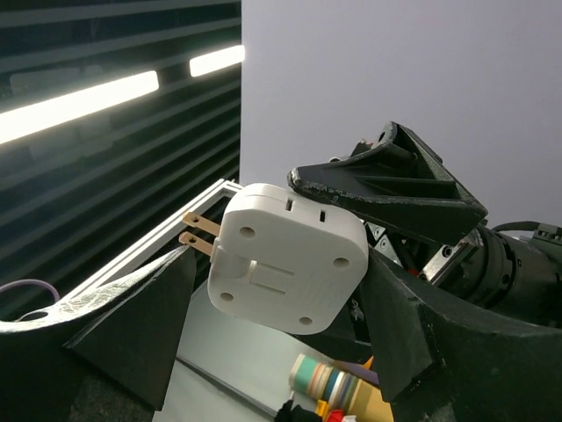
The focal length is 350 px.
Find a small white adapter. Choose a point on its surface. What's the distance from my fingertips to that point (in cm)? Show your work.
Where the fingertips would meet: pixel (275, 252), depth ~ 14.9 cm
Small white adapter: pixel (290, 255), depth ~ 12.5 cm
Ahead = object depth - fingertip depth = 12.5 - 14.9 = -2.4 cm
Right of the fingertips ~ 0.6 cm
Down from the fingertips ~ -0.2 cm
Straight-line distance = sqrt(ahead**2 + right**2 + down**2) = sqrt((-2.4)**2 + 0.6**2 + (-0.2)**2) = 2.5 cm
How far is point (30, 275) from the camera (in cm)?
215.8
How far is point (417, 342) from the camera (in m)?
0.079
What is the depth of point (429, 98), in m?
0.615
